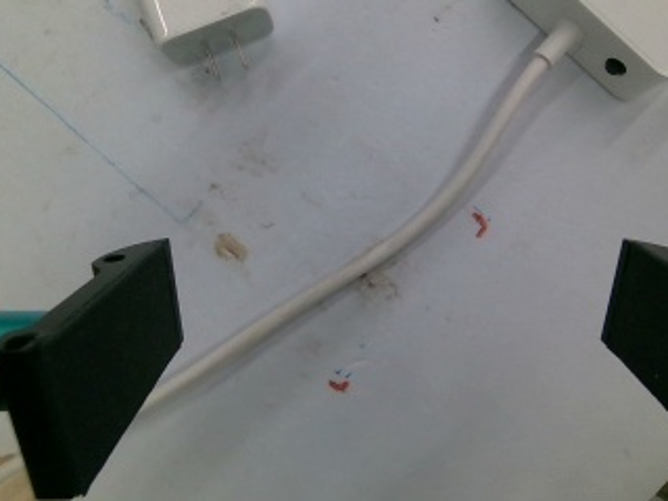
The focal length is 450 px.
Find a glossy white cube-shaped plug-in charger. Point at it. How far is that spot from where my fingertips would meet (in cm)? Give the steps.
Where the fingertips would meet: pixel (389, 280), depth ≈ 11.4 cm
Glossy white cube-shaped plug-in charger: pixel (199, 28), depth ≈ 17.7 cm
Forward = object depth − fingertip depth = 17.7 − 11.4 = 6.3 cm
Right of the fingertips ≈ -6.9 cm
Down from the fingertips ≈ -9.5 cm
Total distance = √(forward² + right² + down²) = √(6.3² + (-6.9)² + (-9.5)²) = 13.3 cm
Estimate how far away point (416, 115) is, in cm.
20.2
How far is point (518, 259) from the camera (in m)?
0.204
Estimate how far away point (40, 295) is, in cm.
20.6
